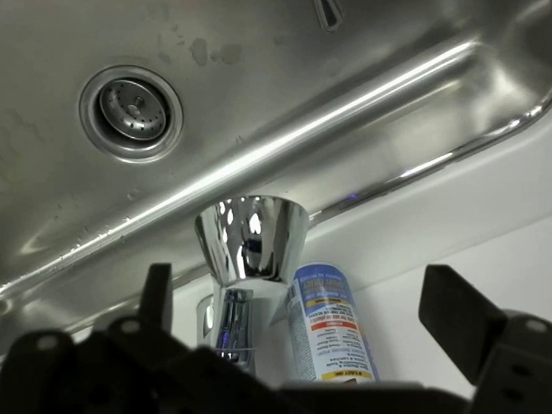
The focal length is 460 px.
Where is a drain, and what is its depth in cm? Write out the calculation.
Pixel: (130, 109)
Endpoints: (80, 114), (182, 114)
Apparent size = 182 − 80 = 102 px
True size ≈ 11.3 cm
Distance from the camera = focal length × true size / apparent size = 460 × 11.3 / 102 = 51.0 cm
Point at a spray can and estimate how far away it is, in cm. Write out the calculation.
Pixel: (329, 344)
Endpoints: (292, 339), (356, 318)
Apparent size = √((356 − 292)² + (339 − 318)²) = 67 px
True size ≈ 6.3 cm
Distance from the camera = focal length × true size / apparent size = 460 × 6.3 / 67 = 43.3 cm
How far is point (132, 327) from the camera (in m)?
0.113
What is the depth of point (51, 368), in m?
0.097
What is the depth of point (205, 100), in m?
0.505
